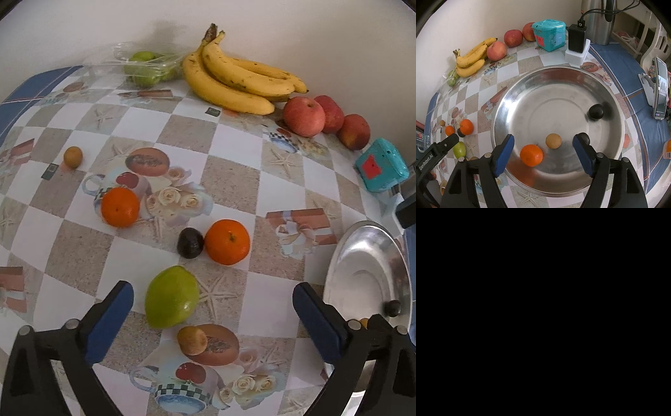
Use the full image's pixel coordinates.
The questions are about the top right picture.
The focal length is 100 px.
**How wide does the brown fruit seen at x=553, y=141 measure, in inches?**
1.0 inches

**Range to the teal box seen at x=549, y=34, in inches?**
7.9 inches

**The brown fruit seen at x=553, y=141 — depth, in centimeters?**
14.5 centimeters

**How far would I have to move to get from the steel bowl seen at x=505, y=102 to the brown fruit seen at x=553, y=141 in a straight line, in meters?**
0.114 meters

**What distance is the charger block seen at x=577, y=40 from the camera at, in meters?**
0.167 meters

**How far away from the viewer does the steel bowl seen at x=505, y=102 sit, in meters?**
0.180 meters

